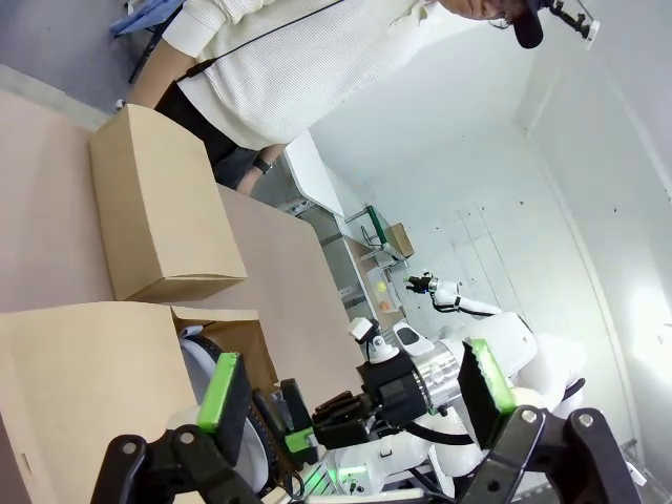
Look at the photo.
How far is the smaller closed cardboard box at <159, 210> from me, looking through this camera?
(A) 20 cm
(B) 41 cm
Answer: B
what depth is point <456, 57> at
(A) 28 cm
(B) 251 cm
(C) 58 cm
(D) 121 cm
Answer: B
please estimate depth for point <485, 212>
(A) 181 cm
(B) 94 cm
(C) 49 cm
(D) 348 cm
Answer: D
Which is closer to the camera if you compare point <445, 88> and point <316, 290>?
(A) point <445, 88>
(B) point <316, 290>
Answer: B
